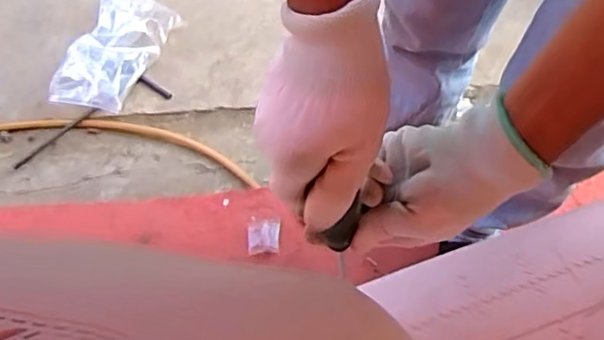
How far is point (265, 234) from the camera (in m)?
0.988
